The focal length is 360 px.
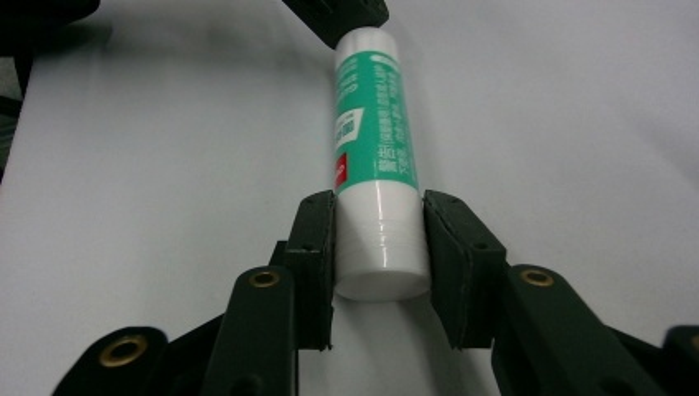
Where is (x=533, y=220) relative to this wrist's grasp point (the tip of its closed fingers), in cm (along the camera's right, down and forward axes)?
(5.1, 0.1, 0.3)

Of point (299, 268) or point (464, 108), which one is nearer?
point (299, 268)

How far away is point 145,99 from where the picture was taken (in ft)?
0.530

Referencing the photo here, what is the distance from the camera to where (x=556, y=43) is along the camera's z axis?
0.160 meters

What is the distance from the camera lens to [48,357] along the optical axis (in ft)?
0.339

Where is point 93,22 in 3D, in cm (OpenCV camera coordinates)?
(-14.4, -9.9, 20.1)

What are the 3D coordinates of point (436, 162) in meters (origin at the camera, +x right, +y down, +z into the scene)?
(0.032, -0.013, 0.130)

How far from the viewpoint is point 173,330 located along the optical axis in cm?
10.2

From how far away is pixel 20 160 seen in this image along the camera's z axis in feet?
0.482

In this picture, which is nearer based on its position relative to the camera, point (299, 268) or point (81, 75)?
point (299, 268)

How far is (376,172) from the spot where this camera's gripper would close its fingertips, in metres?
0.029

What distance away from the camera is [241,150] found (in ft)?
0.462

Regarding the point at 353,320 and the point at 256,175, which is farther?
the point at 256,175

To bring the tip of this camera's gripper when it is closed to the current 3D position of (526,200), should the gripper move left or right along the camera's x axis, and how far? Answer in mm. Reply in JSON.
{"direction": "right", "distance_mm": 50}

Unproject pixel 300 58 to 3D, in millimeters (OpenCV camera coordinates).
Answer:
(-23, -66, 169)

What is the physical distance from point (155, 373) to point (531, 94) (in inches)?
6.05

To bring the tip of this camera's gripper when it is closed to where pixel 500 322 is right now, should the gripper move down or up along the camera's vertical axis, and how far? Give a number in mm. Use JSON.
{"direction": "down", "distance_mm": 17}

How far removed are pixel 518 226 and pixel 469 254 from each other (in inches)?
2.26

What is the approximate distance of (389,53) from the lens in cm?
11.6

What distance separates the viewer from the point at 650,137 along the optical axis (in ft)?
0.423

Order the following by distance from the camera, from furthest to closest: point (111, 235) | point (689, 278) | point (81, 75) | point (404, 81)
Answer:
point (81, 75) > point (404, 81) > point (111, 235) > point (689, 278)

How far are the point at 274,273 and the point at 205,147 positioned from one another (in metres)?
0.094

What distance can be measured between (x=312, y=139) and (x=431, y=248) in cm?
7.6

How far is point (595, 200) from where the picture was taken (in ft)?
0.384

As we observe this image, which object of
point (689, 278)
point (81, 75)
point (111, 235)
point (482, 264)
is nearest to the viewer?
point (482, 264)

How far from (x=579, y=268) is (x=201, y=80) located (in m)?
0.168

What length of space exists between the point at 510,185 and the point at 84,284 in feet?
0.474
